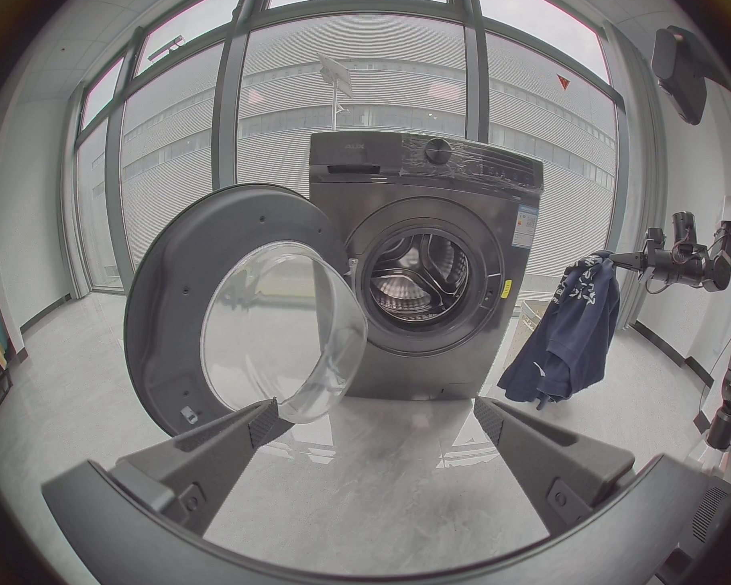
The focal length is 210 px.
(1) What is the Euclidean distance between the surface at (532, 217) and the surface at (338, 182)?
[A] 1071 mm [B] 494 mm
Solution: B
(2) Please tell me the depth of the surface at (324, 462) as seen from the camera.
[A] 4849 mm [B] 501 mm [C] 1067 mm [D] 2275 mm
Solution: B
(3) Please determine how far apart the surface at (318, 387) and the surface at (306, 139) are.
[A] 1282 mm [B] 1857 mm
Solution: A
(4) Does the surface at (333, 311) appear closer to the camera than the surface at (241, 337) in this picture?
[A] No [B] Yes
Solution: A
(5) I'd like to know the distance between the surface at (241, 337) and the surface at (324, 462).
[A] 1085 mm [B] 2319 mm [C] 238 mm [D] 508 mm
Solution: D
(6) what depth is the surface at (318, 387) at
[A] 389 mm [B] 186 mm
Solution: A
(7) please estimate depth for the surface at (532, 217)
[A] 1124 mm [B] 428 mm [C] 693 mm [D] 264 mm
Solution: B
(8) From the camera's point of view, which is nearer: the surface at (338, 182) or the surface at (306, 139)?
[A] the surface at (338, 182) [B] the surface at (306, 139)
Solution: A
